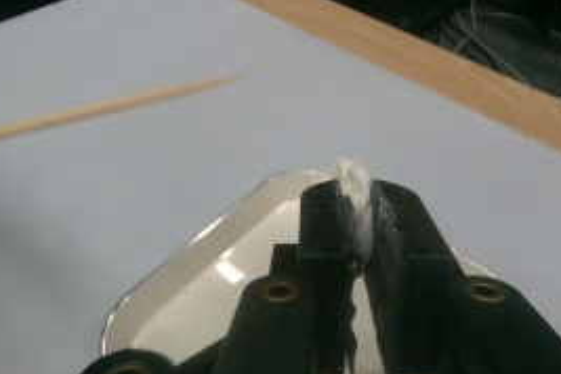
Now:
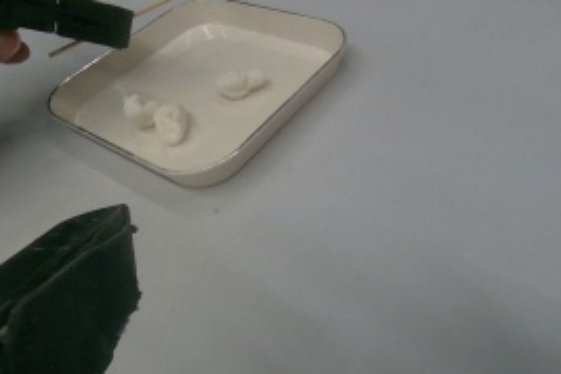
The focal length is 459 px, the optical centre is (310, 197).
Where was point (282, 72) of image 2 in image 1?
hidden
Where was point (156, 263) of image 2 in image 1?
out of view
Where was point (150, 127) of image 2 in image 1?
out of view
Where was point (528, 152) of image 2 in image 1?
out of view
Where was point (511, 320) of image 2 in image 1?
out of view
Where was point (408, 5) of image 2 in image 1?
[559, 232]
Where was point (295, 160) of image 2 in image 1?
out of view
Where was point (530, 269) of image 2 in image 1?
out of view
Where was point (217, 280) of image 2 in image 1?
out of view
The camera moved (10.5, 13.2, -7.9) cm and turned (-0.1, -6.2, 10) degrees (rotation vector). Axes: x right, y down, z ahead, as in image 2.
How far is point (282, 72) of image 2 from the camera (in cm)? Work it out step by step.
Match in image 1: hidden, so can't triangulate
Depth: about 29.1 cm
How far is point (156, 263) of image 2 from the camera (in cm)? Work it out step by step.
Match in image 1: out of view, so can't triangulate
Depth: about 21.0 cm
